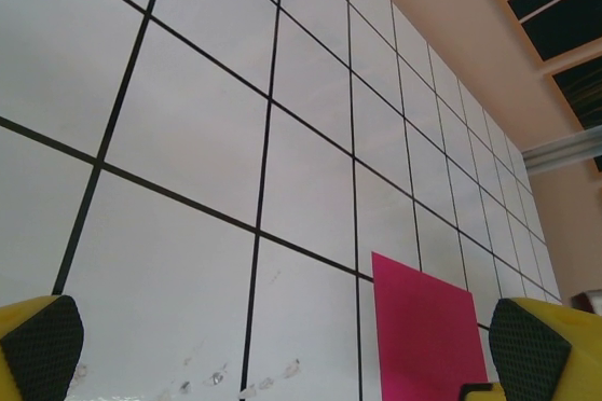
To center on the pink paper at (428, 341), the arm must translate right.
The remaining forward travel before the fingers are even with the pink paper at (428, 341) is 7.2 in.
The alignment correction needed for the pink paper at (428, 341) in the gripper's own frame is 4.8 in right and 8.7 in down.
